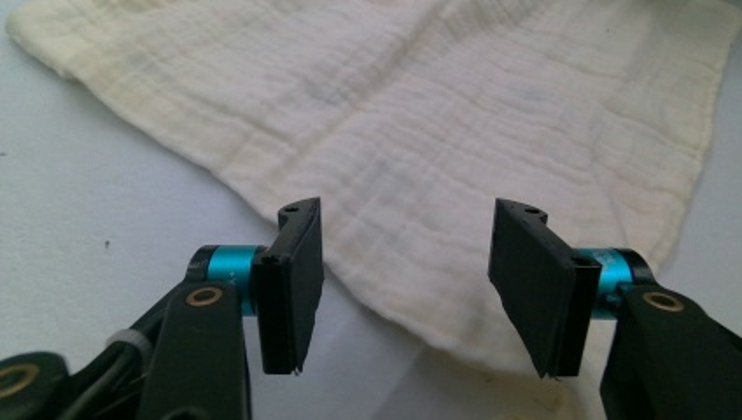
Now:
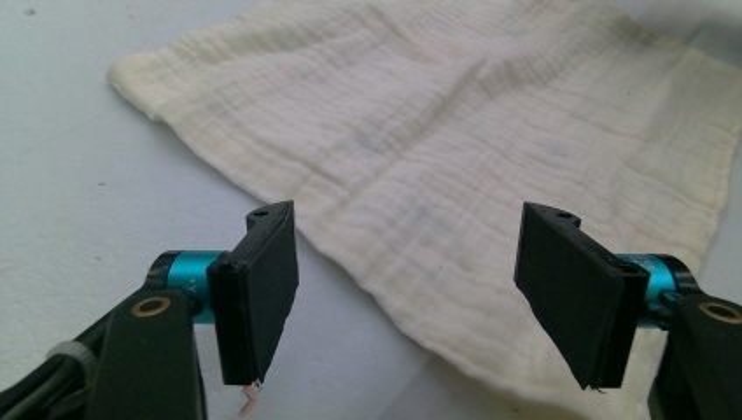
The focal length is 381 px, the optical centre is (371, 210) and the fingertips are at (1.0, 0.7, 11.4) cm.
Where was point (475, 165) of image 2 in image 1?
[440, 113]
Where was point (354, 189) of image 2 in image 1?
[303, 146]
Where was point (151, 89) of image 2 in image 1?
[60, 42]
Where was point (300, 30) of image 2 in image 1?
out of view
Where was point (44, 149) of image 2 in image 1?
out of view
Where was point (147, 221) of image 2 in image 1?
[60, 194]
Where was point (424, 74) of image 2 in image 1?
[382, 16]
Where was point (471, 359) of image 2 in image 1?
[438, 328]
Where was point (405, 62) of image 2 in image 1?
[361, 4]
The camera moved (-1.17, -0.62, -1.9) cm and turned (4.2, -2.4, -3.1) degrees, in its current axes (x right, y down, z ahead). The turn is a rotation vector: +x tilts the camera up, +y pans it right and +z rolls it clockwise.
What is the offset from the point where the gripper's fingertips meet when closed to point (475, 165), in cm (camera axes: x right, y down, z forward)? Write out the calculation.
Same point in image 1: (440, 113)
Lens distortion: small
Without the rotation = (440, 113) rotated by (-4.2, 2.4, 3.1) degrees = (460, 146)
Shift in y = 146 - 165 = -19 px
Pixels from centre = 146 - 210 = -64 px
Depth = (focal length × move down - pixels from centre × move ahead) / shift = (381 × (-0.62) - (-64) × (-1.9)) / (-19) = (-236.22 - 121.6) / (-19) = -357.82 / (-19) = 18.8 cm
Right of the camera = (x - centre x) × depth / focal length = (475 - 371) × 18.8 / 381 = 5.1 cm
Down from the camera = (y - centre y) × depth / focal length = (165 - 210) × 18.8 / 381 = -2.2 cm
From the fingertips = (right, down, depth) - fingertips = (5.1, -2.2, 18.8) - (1.0, 0.7, 11.4) = (4.1, -2.9, 7.4) cm
Would the fingertips close on that exact spot? no
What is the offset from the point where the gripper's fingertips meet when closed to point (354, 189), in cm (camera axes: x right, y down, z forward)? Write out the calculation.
Same point in image 1: (303, 146)
Lens distortion: small
Without the rotation = (303, 146) rotated by (-4.2, 2.4, 3.1) degrees = (323, 172)
Shift in x = 323 - 354 = -31 px
Pixels from centre = 323 - 371 = -48 px
Depth = (focal length × move right - pixels from centre × move ahead) / shift = (381 × (-1.17) - (-48) × (-1.9)) / (-31) = (-445.77 - 91.2) / (-31) = -536.97 / (-31) = 17.3 cm
Right of the camera = (x - centre x) × depth / focal length = (354 - 371) × 17.3 / 381 = -0.8 cm
Down from the camera = (y - centre y) × depth / focal length = (189 - 210) × 17.3 / 381 = -1.0 cm
From the fingertips = (right, down, depth) - fingertips = (-0.8, -1.0, 17.3) - (1.0, 0.7, 11.4) = (-1.8, -1.7, 5.9) cm
Would the fingertips close on that exact spot? no
